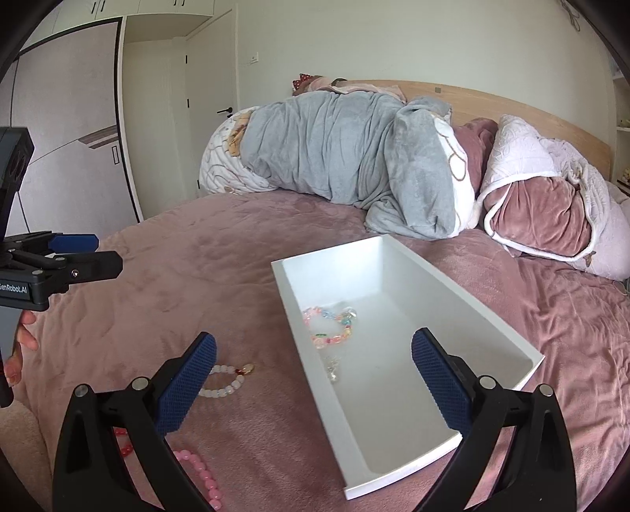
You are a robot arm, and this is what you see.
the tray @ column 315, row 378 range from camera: 16.3 centimetres
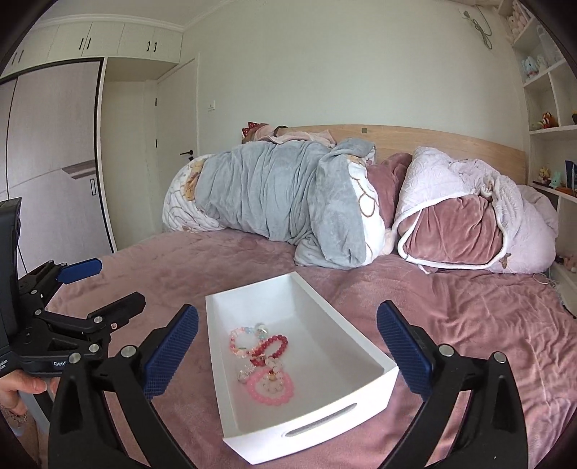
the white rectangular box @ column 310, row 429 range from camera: 16.2 centimetres
